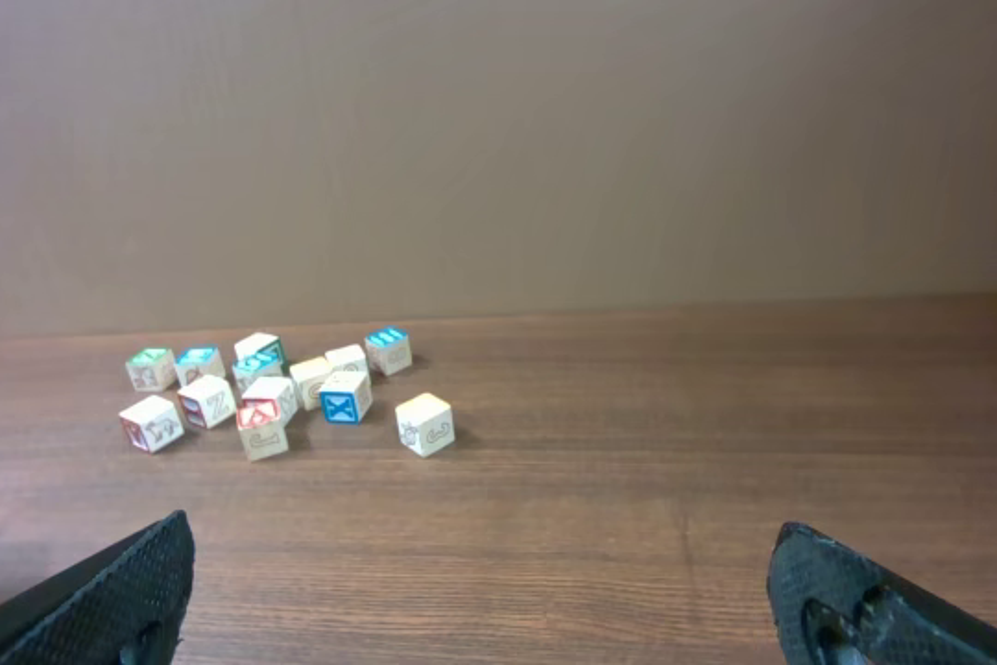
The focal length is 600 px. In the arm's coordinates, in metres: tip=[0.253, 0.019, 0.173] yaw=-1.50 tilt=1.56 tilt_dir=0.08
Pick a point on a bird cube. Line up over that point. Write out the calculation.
Bird cube: at (205, 396)
Going straight down, the gripper lands: below the image
Error right in the image ≈ -0.237 m
Error up in the image ≈ 0.332 m
Image right, in the arm's axes = (cos(yaw), sin(yaw)) = (cos(-1.50), sin(-1.50)) = (0.071, -0.997)
Image up, in the arm's axes = (-sin(yaw), cos(yaw)) = (0.997, 0.071)
Move = error right · image right + error up · image up = -0.237 · (0.071, -0.997) + 0.332 · (0.997, 0.071) = (0.314, 0.260) m
Target = tip + move = (0.253, 0.019) + (0.314, 0.260) = (0.567, 0.279) m
Length of the move = √(0.314² + 0.260²) = 0.408 m
Lined up before the move (within 0.02 m)? 0.408 ≥ 0.02, so no
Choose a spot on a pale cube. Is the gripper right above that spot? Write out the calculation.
Pale cube: at (346, 394)
Going straight down, the gripper lands: below the image
Error right in the image ≈ -0.122 m
Error up in the image ≈ 0.321 m
Image right, in the arm's axes = (cos(yaw), sin(yaw)) = (cos(-1.50), sin(-1.50)) = (0.071, -0.997)
Image up, in the arm's axes = (-sin(yaw), cos(yaw)) = (0.997, 0.071)
Move = error right · image right + error up · image up = -0.122 · (0.071, -0.997) + 0.321 · (0.997, 0.071) = (0.311, 0.144) m
Target = tip + move = (0.253, 0.019) + (0.311, 0.144) = (0.564, 0.163) m
Length of the move = √(0.311² + 0.144²) = 0.343 m
Lined up (within 0.02 m)? 0.343 ≥ 0.02, so no
